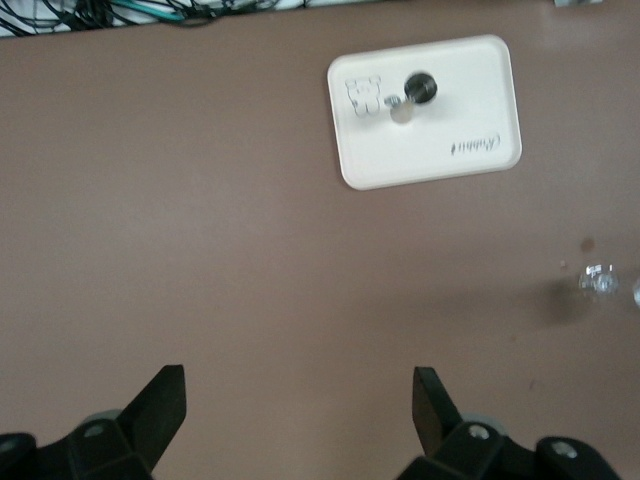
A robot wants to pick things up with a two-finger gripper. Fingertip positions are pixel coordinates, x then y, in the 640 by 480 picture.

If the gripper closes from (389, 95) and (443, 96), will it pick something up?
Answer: Yes

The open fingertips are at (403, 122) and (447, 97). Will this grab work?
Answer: No

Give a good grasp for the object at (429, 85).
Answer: [[399, 80], [434, 107]]

